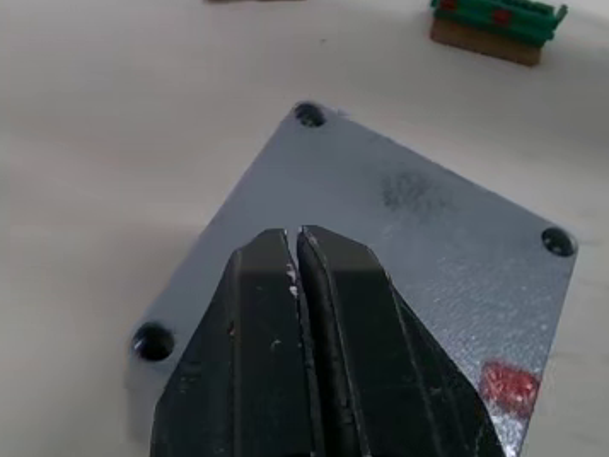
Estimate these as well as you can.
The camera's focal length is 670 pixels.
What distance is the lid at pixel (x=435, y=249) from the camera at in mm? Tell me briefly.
146 millimetres.
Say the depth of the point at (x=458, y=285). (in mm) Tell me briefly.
About 142 millimetres from the camera.
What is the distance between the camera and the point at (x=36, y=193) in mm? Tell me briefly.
Depth: 192 millimetres.
